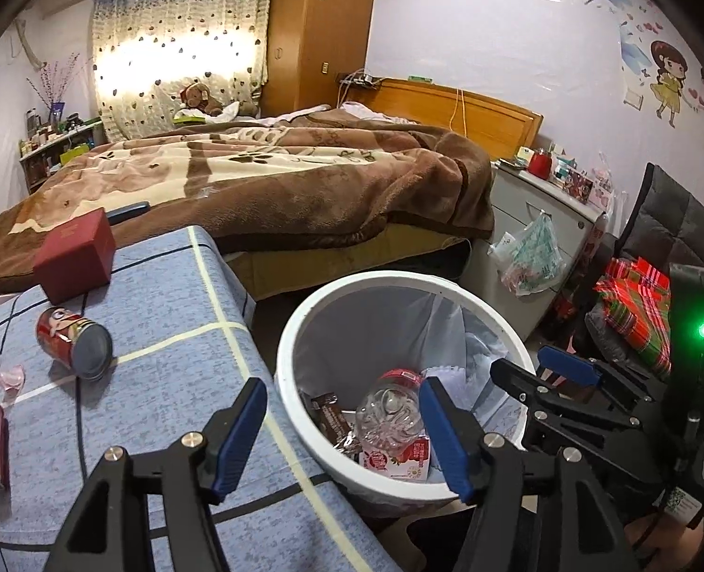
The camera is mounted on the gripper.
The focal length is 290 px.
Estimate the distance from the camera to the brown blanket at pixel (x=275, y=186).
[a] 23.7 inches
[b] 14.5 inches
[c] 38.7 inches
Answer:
a
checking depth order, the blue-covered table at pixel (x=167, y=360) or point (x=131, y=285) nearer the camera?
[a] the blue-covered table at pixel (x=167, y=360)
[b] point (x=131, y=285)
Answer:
a
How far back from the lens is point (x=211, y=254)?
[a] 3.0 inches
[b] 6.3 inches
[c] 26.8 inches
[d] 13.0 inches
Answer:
d
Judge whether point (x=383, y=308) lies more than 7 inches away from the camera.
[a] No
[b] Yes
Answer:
b
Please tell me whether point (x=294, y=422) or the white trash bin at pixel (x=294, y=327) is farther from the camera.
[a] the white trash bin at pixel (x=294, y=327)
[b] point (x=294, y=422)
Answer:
a
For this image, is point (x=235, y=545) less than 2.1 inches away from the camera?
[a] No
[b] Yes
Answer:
a
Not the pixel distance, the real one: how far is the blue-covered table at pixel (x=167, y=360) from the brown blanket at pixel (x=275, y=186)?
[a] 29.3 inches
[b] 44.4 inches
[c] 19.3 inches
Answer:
c
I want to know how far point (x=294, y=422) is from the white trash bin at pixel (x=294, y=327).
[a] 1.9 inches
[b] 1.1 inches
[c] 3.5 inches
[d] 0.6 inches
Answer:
c
